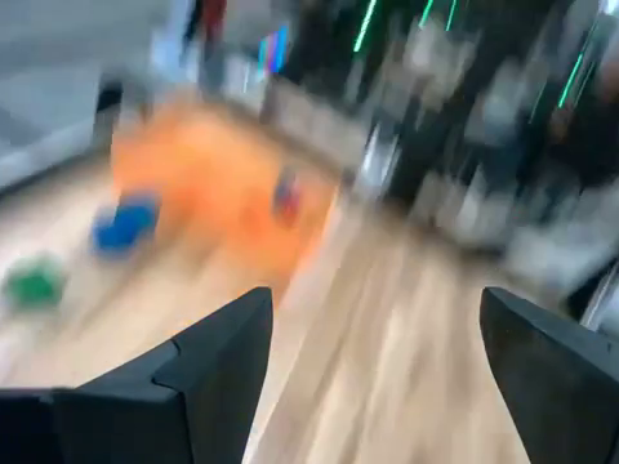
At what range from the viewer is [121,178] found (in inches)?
20.60

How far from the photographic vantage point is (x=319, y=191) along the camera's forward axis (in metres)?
0.675

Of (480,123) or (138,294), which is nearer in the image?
(138,294)

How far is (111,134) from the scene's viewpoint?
55.5 centimetres

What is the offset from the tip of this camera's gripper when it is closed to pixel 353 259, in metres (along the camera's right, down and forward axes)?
(0.047, 0.020, 0.499)

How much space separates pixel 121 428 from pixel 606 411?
67 mm

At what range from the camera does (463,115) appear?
2.061 ft

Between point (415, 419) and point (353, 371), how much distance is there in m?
0.084

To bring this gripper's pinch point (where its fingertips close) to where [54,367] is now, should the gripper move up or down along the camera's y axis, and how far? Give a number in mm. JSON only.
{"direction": "down", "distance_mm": 86}

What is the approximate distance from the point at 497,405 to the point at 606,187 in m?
0.371

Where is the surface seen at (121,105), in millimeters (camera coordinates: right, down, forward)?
(-261, -178, 607)

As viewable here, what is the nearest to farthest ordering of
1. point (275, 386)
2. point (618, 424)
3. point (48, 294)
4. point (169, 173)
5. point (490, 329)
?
point (618, 424)
point (490, 329)
point (48, 294)
point (275, 386)
point (169, 173)

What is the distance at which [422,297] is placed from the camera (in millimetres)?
609

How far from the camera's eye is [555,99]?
57.6 centimetres

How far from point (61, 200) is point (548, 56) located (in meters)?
0.635

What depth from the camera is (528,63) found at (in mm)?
564

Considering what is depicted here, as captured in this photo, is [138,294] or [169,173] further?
[169,173]

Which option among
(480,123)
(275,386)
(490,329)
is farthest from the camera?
(480,123)

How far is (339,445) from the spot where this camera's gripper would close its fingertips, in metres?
0.333

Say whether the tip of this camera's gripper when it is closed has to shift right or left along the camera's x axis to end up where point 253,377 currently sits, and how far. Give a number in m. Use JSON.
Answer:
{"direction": "left", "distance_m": 0.031}

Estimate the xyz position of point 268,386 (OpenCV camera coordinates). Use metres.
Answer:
(-0.038, 0.148, 0.404)

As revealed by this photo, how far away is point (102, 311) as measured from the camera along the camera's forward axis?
0.391 metres

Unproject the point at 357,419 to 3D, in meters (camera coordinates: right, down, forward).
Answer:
(0.049, 0.189, 0.416)

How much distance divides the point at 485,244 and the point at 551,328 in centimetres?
69.0

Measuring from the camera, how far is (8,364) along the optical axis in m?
0.330

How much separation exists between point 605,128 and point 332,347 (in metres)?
0.500

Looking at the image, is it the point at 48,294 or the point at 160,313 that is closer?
the point at 48,294
